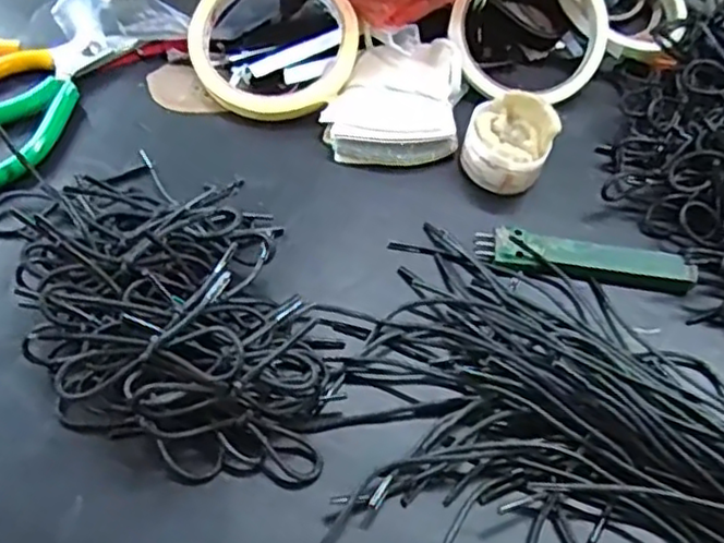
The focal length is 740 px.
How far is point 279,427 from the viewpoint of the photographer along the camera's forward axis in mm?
306

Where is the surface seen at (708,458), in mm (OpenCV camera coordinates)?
(139, 75, 296)

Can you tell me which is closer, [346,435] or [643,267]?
[346,435]

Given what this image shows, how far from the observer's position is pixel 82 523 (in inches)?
11.00

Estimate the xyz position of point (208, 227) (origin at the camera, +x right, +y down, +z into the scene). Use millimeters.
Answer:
(-69, -20, 334)

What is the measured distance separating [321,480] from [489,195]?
0.18 metres

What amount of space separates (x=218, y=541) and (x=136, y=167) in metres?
0.19

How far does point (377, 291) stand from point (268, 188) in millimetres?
82

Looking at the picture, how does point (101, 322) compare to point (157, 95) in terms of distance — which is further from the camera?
point (157, 95)

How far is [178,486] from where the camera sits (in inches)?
11.52

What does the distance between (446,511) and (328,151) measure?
20.0 centimetres

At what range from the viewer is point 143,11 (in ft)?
1.38

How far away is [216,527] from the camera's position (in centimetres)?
28.6

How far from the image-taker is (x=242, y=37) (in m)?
0.43

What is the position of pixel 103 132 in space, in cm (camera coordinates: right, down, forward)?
(-13.7, -7.4, 39.1)

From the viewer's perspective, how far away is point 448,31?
1.415ft

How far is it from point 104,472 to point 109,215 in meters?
0.12

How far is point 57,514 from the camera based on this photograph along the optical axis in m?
0.28

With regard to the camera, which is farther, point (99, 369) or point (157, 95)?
point (157, 95)

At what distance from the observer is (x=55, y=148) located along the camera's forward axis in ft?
1.24
